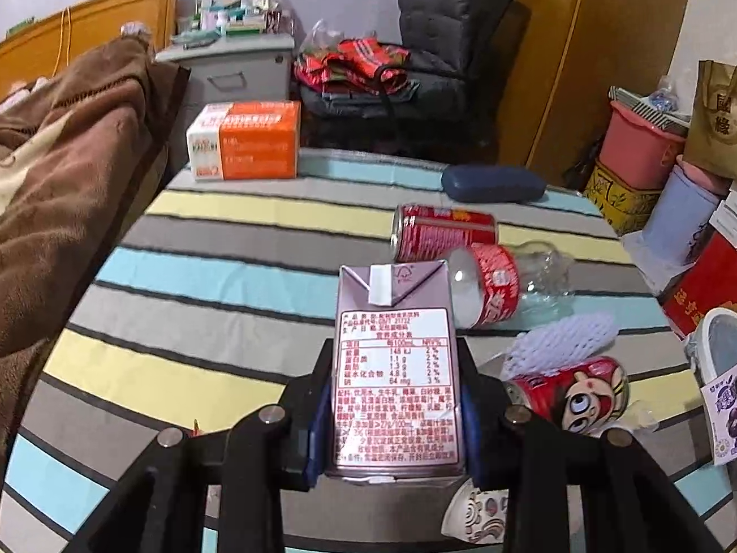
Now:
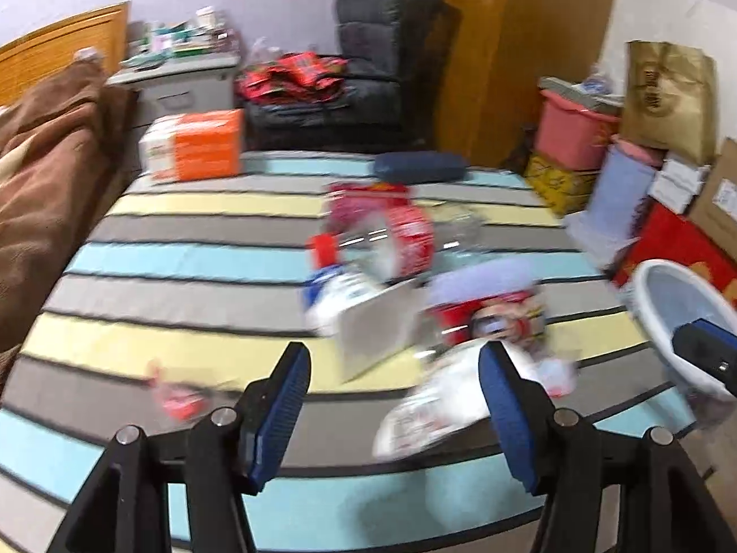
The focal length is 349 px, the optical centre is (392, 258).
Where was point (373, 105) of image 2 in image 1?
[437, 101]
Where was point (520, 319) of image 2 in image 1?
[608, 396]
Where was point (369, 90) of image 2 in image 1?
[434, 85]
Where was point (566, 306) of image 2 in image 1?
[639, 362]
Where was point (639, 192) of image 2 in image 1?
[699, 219]
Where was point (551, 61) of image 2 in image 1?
[620, 71]
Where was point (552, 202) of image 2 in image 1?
[610, 220]
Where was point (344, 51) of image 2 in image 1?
[406, 40]
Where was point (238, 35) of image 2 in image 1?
[295, 17]
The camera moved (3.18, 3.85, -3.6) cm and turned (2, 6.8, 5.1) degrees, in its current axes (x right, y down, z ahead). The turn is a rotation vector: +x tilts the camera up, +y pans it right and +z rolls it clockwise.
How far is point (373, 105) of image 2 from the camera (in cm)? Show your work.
Match in image 1: (437, 101)
Lens distortion: too large to triangulate
Depth ≈ 89.0 cm
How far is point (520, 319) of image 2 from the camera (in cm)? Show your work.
Match in image 1: (608, 396)
Lens distortion: too large to triangulate
Depth ≈ 21.8 cm
